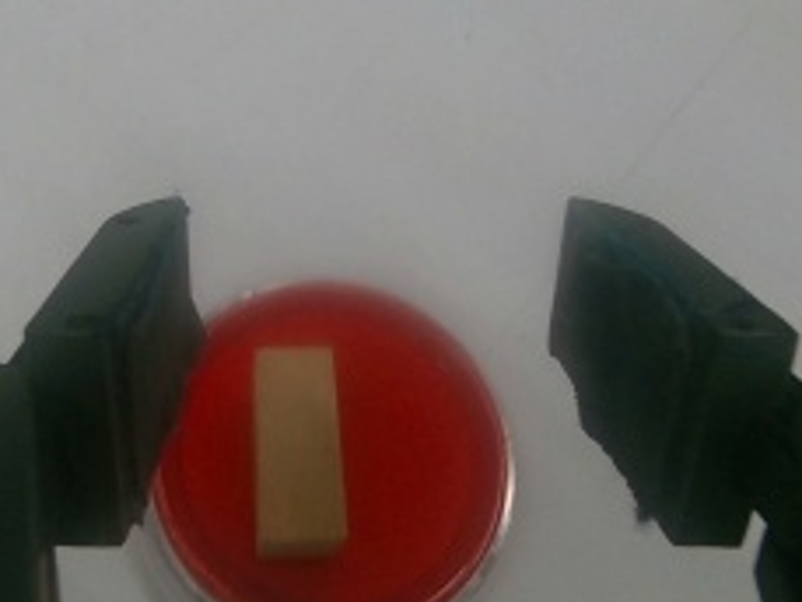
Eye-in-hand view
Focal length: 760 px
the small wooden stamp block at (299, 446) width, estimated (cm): 1.5
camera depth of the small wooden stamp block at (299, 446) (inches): 5.3
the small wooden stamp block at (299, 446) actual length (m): 0.036
